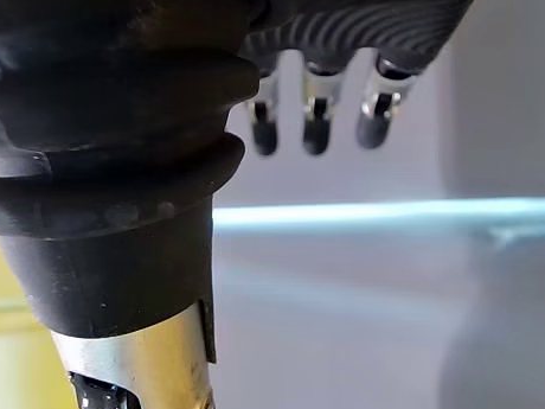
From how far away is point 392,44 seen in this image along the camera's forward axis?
0.314 ft

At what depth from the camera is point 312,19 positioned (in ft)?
0.24

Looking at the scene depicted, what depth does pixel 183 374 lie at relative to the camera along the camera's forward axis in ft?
0.23

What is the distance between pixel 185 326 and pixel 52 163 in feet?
0.12

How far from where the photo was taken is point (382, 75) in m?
0.14

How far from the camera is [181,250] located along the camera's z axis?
0.06 meters

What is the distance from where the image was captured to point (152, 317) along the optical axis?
6.1 cm

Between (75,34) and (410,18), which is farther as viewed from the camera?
(410,18)

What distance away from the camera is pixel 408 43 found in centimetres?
10.0

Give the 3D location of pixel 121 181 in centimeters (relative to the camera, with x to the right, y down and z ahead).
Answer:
(-2.1, -0.3, 4.9)

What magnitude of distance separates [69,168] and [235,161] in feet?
0.10

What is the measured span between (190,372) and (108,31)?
0.203 ft

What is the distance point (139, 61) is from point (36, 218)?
0.079 ft

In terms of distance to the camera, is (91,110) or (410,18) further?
(410,18)

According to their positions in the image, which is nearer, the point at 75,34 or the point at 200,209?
the point at 75,34

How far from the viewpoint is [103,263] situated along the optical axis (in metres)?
0.05

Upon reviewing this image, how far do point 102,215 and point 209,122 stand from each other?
0.02 m

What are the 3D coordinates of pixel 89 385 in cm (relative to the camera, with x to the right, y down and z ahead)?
(-3.2, 3.1, 6.2)

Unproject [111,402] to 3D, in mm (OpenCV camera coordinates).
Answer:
(-28, 34, 62)

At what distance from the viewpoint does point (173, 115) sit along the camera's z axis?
5.1 cm
